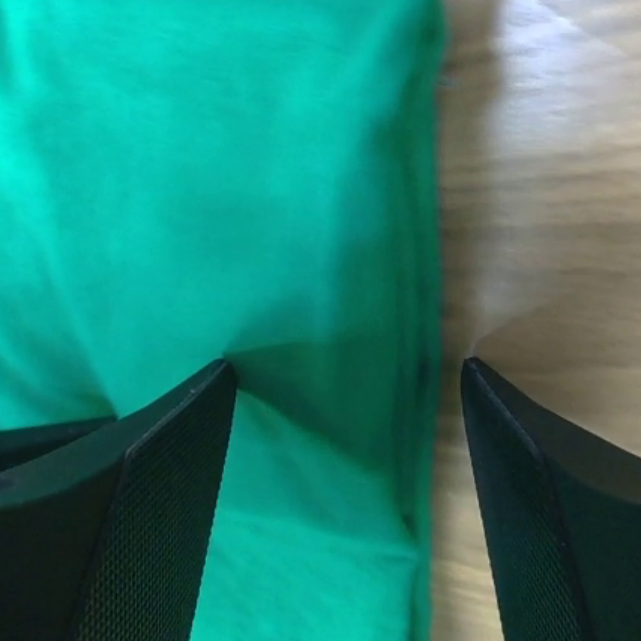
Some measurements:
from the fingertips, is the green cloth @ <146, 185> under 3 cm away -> no
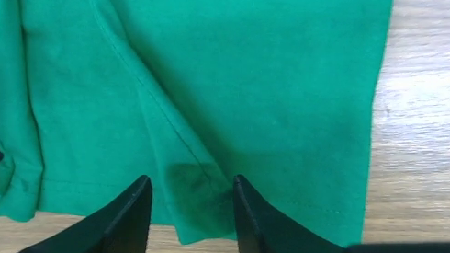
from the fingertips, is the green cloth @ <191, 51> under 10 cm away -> yes
